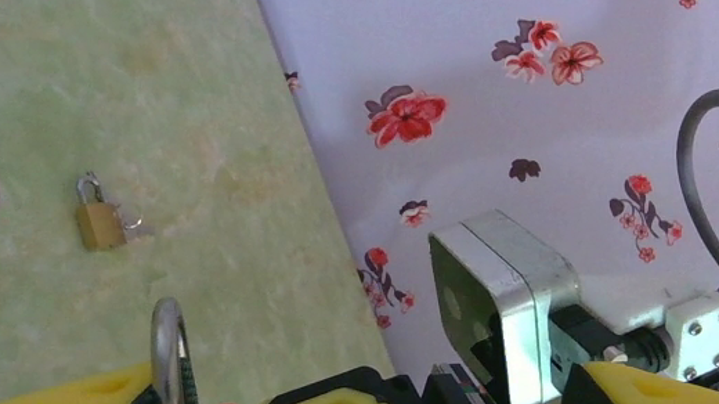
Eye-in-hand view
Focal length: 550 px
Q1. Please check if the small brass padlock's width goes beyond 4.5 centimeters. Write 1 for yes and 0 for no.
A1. 0

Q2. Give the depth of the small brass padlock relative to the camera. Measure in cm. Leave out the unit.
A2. 29.5

